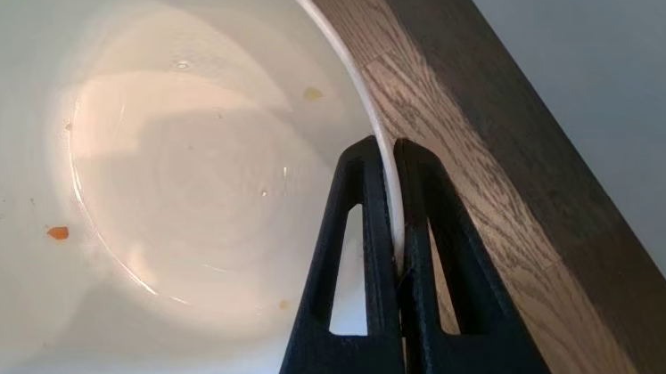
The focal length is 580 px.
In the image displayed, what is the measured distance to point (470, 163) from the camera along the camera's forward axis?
0.665 metres

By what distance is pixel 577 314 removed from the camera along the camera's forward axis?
2.130 feet

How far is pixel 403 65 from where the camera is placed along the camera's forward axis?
0.678 m

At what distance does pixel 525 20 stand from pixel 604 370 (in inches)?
16.01

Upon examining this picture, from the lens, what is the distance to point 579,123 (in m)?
0.522

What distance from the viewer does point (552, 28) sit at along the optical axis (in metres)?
0.463

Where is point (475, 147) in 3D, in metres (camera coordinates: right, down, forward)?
(0.165, -0.046, 0.666)

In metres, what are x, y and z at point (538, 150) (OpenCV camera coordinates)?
(0.238, -0.043, 0.663)

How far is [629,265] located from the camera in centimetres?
65.1

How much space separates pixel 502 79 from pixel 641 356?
35.3 cm

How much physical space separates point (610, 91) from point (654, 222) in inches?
5.52

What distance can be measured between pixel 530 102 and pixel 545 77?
0.145 m

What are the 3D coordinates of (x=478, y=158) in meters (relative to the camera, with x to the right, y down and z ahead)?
(0.168, -0.033, 0.665)

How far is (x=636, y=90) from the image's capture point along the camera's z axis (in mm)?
410

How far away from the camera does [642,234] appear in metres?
0.538

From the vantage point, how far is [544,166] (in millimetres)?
661
